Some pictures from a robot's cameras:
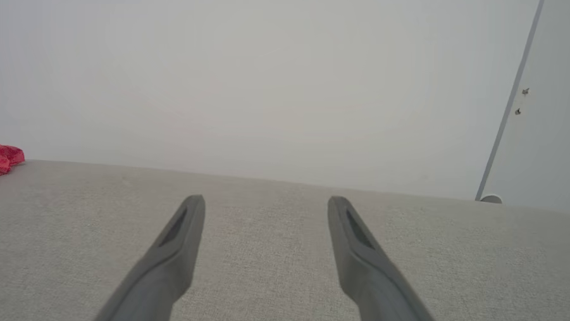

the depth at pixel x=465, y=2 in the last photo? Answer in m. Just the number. 0.492
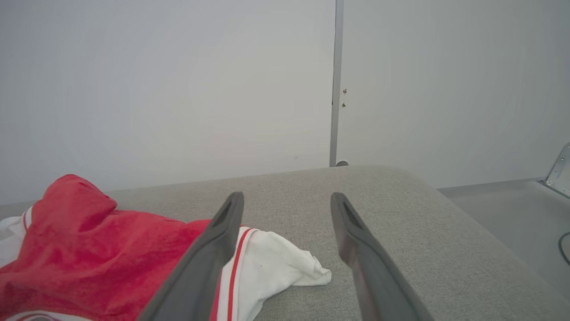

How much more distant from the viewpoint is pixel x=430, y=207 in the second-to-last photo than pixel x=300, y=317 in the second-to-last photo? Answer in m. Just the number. 0.175
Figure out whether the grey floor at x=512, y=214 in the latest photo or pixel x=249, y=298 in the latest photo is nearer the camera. pixel x=249, y=298 in the latest photo
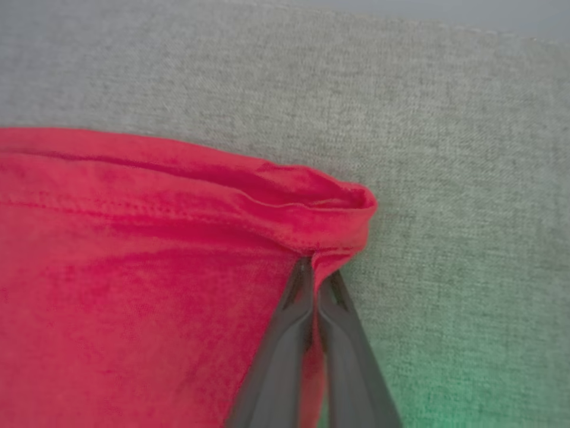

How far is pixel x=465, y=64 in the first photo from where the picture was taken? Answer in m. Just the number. 0.530
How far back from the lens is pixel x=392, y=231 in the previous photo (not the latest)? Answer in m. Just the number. 0.294
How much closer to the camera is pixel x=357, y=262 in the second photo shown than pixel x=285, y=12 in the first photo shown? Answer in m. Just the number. 0.451
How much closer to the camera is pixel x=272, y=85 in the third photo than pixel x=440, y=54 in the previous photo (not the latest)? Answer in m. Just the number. 0.444
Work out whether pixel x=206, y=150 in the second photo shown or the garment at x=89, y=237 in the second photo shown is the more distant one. pixel x=206, y=150 in the second photo shown
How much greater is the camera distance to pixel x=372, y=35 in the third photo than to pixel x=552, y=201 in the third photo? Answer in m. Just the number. 0.024
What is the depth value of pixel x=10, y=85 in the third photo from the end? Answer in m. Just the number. 0.644
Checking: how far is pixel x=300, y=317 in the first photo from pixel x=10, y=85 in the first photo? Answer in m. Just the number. 0.794
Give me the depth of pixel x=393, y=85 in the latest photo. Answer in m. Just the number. 0.128
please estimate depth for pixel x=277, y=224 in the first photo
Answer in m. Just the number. 0.369
